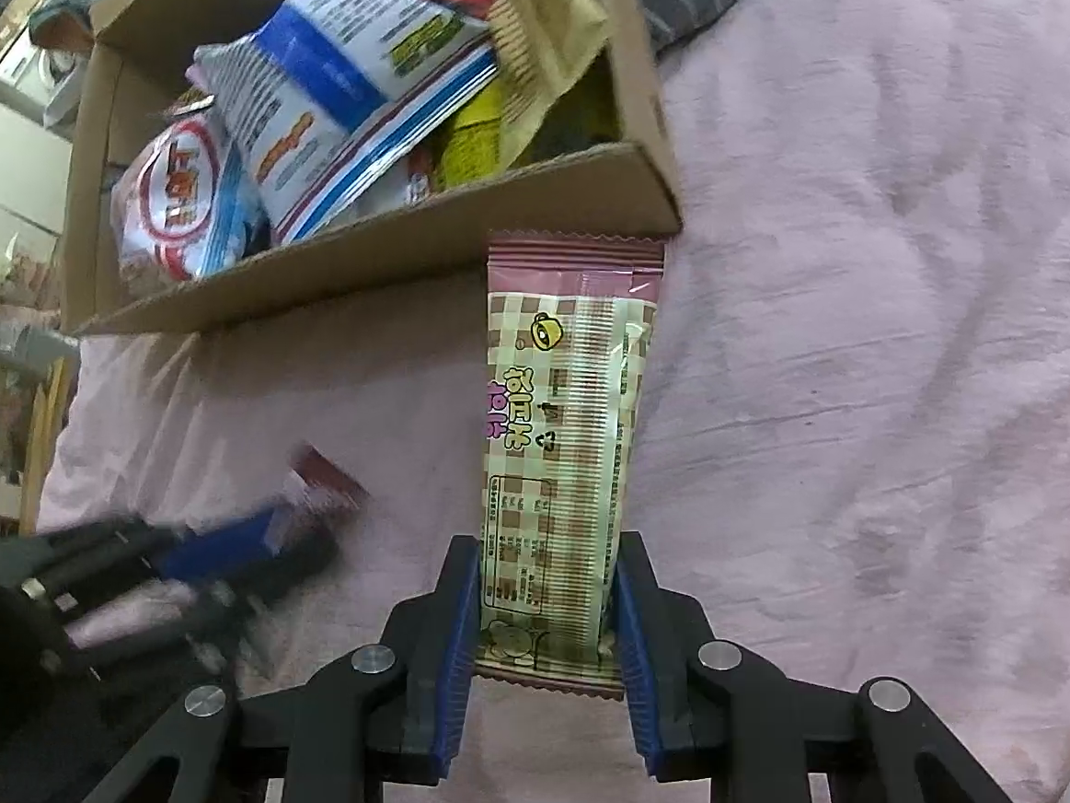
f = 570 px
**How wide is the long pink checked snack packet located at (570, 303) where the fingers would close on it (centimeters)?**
2.7 cm

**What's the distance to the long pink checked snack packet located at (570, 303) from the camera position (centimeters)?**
10.8 cm

